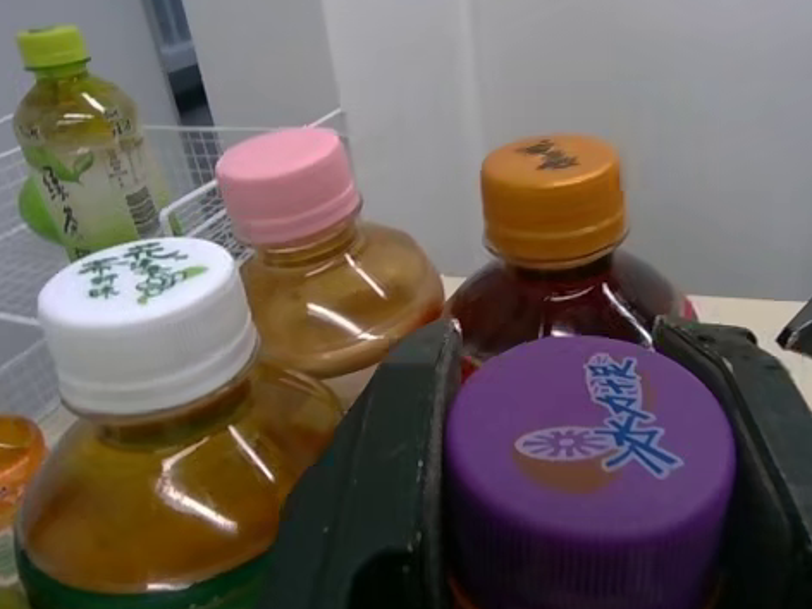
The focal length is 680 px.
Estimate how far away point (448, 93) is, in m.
0.834
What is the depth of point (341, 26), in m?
0.672
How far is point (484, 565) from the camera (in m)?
0.067
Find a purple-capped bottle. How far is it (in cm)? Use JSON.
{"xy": [592, 453], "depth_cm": 6.7}
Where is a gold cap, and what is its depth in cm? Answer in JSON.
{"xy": [542, 196], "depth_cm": 11.6}
